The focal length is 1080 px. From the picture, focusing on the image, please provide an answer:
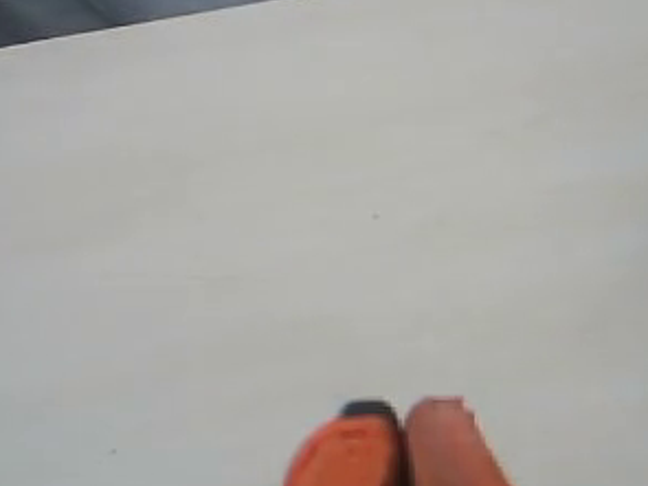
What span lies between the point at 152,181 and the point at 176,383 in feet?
0.474

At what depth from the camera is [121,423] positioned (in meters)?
0.391

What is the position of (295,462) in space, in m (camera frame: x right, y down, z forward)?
(-0.009, 0.072, 0.362)

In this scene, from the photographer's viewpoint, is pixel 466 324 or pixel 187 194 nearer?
pixel 466 324

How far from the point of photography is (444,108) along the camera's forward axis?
0.532 m

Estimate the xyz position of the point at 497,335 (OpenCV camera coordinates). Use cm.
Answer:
(6.4, 3.4, 39.4)

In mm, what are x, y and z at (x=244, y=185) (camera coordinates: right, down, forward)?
(-37, -27, 504)

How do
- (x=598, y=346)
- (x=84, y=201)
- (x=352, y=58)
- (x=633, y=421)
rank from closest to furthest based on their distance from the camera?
(x=633, y=421) < (x=598, y=346) < (x=84, y=201) < (x=352, y=58)

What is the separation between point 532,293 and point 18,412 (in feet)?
0.636

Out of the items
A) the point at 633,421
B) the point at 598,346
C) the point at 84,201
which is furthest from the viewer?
the point at 84,201

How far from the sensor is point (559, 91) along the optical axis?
1.734 feet

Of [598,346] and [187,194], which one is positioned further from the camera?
[187,194]

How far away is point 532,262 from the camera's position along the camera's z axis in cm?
42.4

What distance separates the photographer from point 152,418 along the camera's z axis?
1.281ft

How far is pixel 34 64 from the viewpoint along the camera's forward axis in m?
0.648

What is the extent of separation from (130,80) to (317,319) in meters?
0.252

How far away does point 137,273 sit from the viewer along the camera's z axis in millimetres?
461

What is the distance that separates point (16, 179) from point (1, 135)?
0.052 m

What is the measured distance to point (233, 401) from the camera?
15.33 inches

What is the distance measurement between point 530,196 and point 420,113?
95mm

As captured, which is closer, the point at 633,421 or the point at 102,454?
the point at 633,421

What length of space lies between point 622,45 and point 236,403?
299 mm

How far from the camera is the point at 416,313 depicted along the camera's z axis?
410mm
